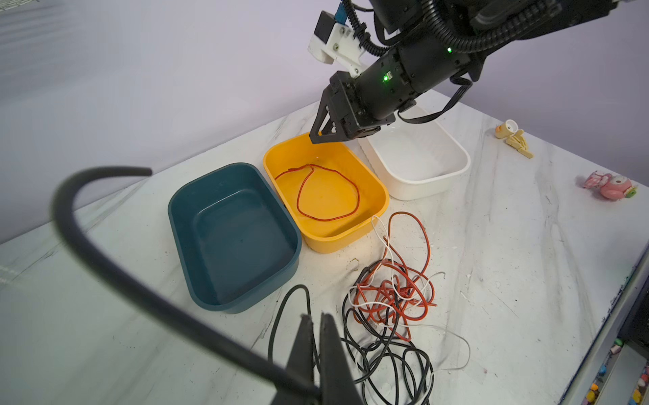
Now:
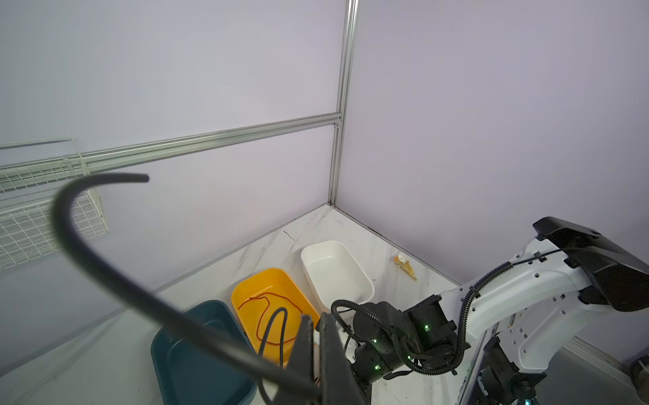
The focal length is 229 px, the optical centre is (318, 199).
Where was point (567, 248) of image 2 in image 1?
moved
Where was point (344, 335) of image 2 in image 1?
[422, 214]
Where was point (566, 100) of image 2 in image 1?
out of view
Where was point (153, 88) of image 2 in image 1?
out of view
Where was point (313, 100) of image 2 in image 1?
out of view
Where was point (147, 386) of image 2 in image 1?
[174, 250]
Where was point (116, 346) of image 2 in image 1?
[143, 208]
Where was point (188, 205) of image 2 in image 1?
[198, 35]
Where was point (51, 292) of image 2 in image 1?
[57, 142]
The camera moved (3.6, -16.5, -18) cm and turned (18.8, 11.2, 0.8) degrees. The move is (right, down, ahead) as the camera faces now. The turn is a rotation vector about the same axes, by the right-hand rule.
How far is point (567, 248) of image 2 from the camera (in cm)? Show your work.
Match in image 1: it moved, so can't triangulate
Depth ~ 30.7 cm
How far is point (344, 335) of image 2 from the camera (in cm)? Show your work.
Match in image 1: (422, 214)
Lens distortion: small, but non-square pixels can throw off triangulation
Depth ~ 55.6 cm
